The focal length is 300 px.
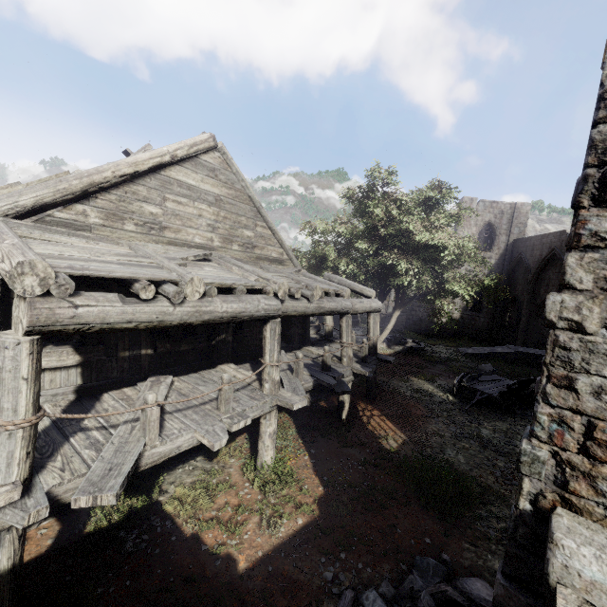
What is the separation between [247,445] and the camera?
861 centimetres

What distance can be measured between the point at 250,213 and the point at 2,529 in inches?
322

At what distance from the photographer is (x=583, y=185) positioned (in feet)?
8.16

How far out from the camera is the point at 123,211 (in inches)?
258

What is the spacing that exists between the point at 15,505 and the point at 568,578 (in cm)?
522

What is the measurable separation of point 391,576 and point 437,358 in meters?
16.7

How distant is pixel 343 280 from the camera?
1322cm

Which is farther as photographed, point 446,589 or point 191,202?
point 191,202

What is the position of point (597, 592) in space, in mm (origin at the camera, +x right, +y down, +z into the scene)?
(1940, 1902, 1999)

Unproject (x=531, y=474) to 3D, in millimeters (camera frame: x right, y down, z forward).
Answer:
(1996, 1498, 2656)

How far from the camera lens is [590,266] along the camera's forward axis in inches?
96.2

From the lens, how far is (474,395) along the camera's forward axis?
46.8ft

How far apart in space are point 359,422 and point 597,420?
29.3 feet

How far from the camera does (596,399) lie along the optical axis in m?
2.41

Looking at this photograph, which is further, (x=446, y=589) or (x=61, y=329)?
(x=446, y=589)

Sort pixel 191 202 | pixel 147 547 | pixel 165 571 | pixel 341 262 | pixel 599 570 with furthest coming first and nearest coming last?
pixel 341 262
pixel 191 202
pixel 147 547
pixel 165 571
pixel 599 570

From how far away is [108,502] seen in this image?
3.65 metres

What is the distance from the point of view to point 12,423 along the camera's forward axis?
11.2ft

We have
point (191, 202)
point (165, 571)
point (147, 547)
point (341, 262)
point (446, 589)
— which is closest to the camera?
point (446, 589)

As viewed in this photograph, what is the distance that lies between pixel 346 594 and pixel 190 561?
2.63 meters

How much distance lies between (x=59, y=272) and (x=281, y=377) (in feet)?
18.0

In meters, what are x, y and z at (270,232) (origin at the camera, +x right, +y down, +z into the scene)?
(-1.10, -2.37, 10.19)
